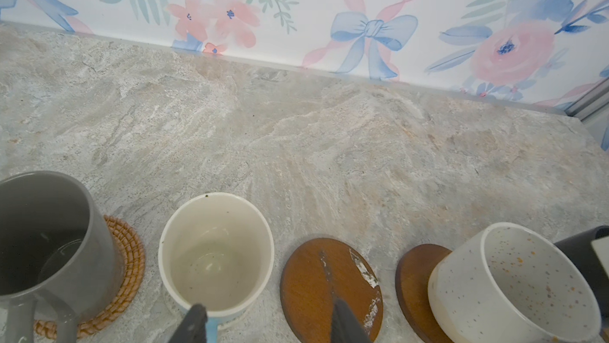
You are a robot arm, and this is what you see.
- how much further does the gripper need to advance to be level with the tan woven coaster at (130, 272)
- 0.149 m.
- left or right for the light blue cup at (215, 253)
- Left.
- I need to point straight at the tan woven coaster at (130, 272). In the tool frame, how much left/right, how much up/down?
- Left by 0.130 m; down by 0.141 m.
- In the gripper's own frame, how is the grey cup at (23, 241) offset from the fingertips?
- Left by 0.192 m; down by 0.077 m; forward by 0.120 m.
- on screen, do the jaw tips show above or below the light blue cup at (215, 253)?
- Below.
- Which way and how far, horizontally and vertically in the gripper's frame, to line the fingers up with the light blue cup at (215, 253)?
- Left by 0.048 m; down by 0.136 m.
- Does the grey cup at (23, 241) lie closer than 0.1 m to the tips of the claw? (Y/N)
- N.
